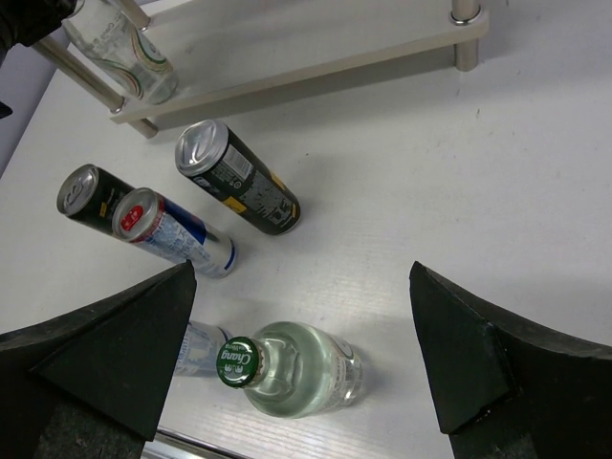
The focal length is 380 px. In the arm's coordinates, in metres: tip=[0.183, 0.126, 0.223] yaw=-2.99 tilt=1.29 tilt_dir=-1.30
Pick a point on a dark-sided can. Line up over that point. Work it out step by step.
Dark-sided can: at (90, 195)
Spot straight below the gripper: (402, 335)
Error right in the picture ≈ -0.250 m
Error up in the picture ≈ 0.119 m
Picture right, in the arm's axes = (cos(yaw), sin(yaw)) = (cos(-2.99), sin(-2.99)) = (-0.989, -0.151)
Picture up, in the arm's axes = (-sin(yaw), cos(yaw)) = (0.151, -0.989)
Move = error right × picture right + error up × picture up = -0.250 × (-0.989, -0.151) + 0.119 × (0.151, -0.989) = (0.265, -0.080) m
New position = tip + move = (0.183, 0.126) + (0.265, -0.080) = (0.448, 0.046) m
Distance to move = √(0.265² + (-0.080)²) = 0.277 m
Lined up already (within 0.02 m)? 0.277 ≥ 0.02, so no
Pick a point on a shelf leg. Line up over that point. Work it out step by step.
Shelf leg: at (460, 13)
Spot straight below the gripper: (402, 335)
Error right in the picture ≈ 0.091 m
Error up in the picture ≈ 0.286 m
Picture right, in the arm's axes = (cos(yaw), sin(yaw)) = (cos(-2.99), sin(-2.99)) = (-0.989, -0.151)
Picture up, in the arm's axes = (-sin(yaw), cos(yaw)) = (0.151, -0.989)
Move = error right × picture right + error up × picture up = 0.091 × (-0.989, -0.151) + 0.286 × (0.151, -0.989) = (-0.047, -0.297) m
New position = tip + move = (0.183, 0.126) + (-0.047, -0.297) = (0.136, -0.171) m
Distance to move = √((-0.047)² + (-0.297)²) = 0.301 m
Lined up already (within 0.02 m)? 0.301 ≥ 0.02, so no
